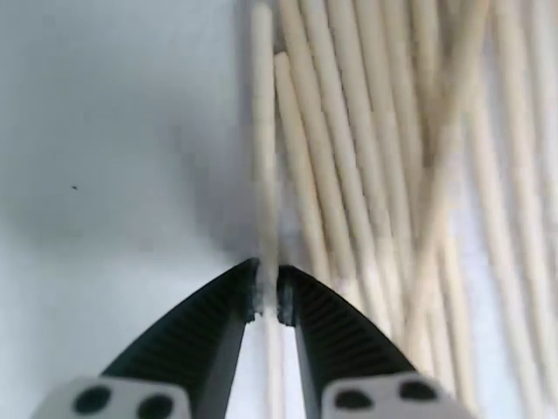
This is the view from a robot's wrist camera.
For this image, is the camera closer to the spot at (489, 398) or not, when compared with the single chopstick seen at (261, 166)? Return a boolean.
false
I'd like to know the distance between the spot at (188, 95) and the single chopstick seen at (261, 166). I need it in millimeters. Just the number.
33
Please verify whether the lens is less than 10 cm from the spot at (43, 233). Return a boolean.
false
